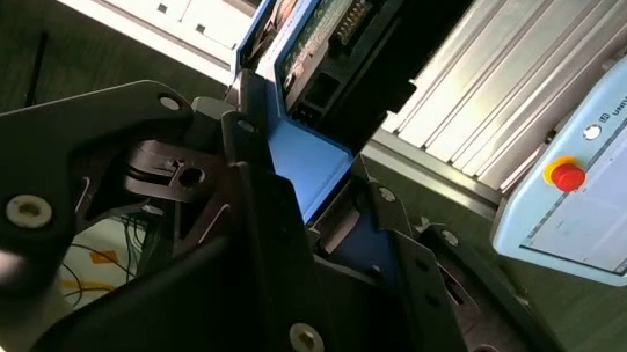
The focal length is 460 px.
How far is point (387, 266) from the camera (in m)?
0.10
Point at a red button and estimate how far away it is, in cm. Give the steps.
Location: (568, 176)
Opposite edges: (557, 166), (579, 187)
Size in pixels = sqrt((579 - 557)^2 + (187 - 166)^2) = 30 px
True size ≈ 3.0 cm
Depth = focal length * true size / size in pixels = 460 * 3.0 / 30 = 46.0 cm
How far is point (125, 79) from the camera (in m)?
1.34
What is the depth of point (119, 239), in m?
1.47
